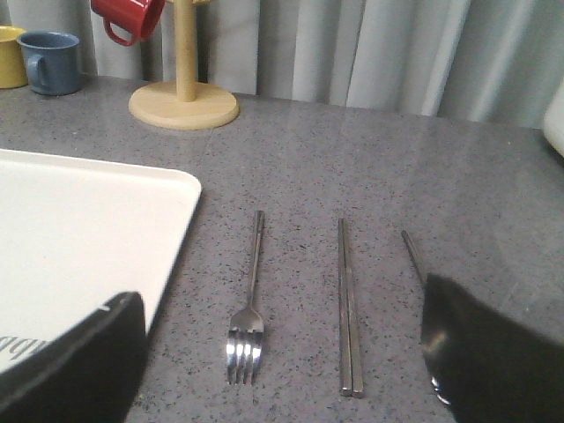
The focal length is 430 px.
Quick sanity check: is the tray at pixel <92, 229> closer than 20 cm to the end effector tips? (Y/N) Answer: N.
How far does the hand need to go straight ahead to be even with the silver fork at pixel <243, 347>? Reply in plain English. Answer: About 14.4 cm, forward only.
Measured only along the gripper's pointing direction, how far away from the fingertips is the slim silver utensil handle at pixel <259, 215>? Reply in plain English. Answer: 29.3 cm or so.
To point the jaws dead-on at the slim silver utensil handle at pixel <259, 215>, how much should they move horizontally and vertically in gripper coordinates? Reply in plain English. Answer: It's 2.4 cm to the left and 9.0 cm down in the gripper's frame.
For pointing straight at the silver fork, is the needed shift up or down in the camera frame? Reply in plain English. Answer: Head down to aim at the silver fork.
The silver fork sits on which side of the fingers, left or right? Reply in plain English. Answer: From what I can see, left.
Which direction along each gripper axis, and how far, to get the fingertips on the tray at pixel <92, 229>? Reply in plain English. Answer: In the gripper's own frame, the offset from the fingertips to the tray at pixel <92, 229> is 16.7 cm to the left, 8.6 cm down and 24.9 cm forward.
